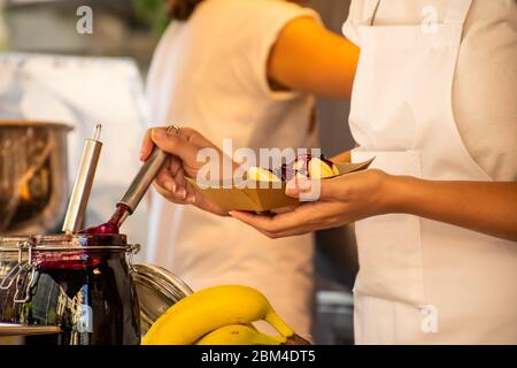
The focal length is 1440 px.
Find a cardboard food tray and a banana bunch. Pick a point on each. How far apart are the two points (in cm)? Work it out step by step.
Cardboard food tray: at (262, 194), depth ≈ 143.1 cm
Banana bunch: at (220, 320), depth ≈ 136.9 cm
Difference in the image plane ≈ 12.6 cm
Depth difference = 143.1 - 136.9 = 6.2 cm
Straight-line distance = sqrt(difference in the image plane^2 + depth difference^2) = sqrt(12.6^2 + 6.2^2) = 14.0 cm
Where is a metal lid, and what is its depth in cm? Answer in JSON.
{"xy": [156, 292], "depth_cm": 152.5}
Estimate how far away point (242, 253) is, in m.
2.07
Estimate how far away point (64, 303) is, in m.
1.38
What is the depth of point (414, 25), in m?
1.64
